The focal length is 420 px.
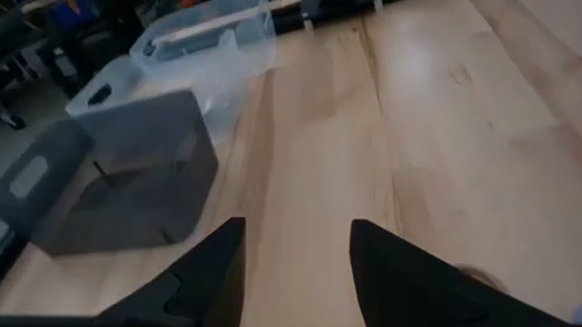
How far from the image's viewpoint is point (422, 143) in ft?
1.22

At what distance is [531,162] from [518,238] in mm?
74

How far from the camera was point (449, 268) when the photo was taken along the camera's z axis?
77 millimetres

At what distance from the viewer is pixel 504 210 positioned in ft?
0.96

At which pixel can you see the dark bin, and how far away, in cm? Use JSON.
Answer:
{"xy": [105, 185], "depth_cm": 47.1}

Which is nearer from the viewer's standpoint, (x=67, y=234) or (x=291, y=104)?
(x=67, y=234)

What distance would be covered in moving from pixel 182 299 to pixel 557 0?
0.58 m

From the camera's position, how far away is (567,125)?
337 mm

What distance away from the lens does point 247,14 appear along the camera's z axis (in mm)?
668

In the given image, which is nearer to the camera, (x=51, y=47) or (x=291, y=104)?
(x=291, y=104)

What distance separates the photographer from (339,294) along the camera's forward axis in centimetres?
27.9

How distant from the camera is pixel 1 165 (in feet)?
9.02

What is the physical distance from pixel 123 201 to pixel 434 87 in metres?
0.32

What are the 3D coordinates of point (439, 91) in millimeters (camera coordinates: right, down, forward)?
(148, -72, 425)

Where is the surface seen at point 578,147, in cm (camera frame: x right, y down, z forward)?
(21.4, -1.2, 31.8)

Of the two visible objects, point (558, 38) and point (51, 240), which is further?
point (558, 38)

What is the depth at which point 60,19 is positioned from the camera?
2.84 m

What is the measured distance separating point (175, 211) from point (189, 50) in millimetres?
422
